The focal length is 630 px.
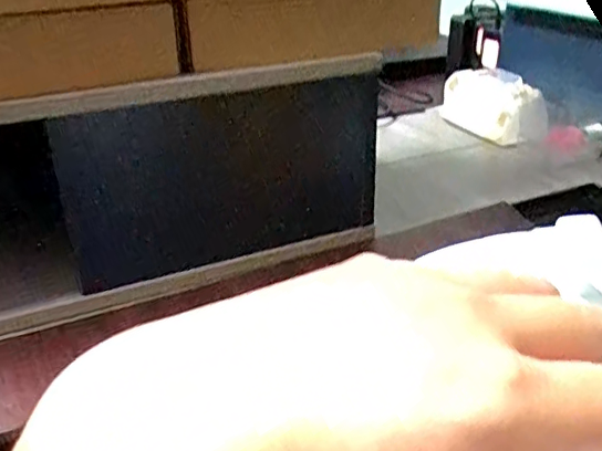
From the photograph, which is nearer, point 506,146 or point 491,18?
point 506,146

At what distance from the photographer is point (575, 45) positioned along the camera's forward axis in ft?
3.006

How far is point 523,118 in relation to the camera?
930 mm

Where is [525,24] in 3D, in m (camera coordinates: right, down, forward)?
(0.345, -0.309, 0.969)

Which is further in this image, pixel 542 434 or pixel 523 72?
pixel 523 72

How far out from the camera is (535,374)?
0.128 metres

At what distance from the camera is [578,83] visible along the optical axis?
91.0 centimetres

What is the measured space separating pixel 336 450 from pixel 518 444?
0.036m

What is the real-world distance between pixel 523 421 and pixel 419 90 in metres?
1.249

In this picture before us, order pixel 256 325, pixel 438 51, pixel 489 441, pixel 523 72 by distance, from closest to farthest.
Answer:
pixel 489 441, pixel 256 325, pixel 523 72, pixel 438 51

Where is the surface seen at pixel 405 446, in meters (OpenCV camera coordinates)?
(0.020, 0.042, 0.121)

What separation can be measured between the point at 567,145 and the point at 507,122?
9.3 centimetres

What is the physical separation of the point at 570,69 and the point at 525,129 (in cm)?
10.8

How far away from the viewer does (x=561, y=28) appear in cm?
92.8

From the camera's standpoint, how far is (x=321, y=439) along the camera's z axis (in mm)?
122

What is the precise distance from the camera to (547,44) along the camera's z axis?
94.3 cm

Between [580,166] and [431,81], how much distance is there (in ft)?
1.696

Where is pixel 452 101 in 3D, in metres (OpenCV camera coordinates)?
(0.242, -0.200, 1.009)

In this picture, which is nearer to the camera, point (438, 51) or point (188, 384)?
point (188, 384)

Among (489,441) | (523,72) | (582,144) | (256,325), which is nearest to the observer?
(489,441)

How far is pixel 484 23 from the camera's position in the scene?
1116mm

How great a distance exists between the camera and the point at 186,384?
17.8 cm
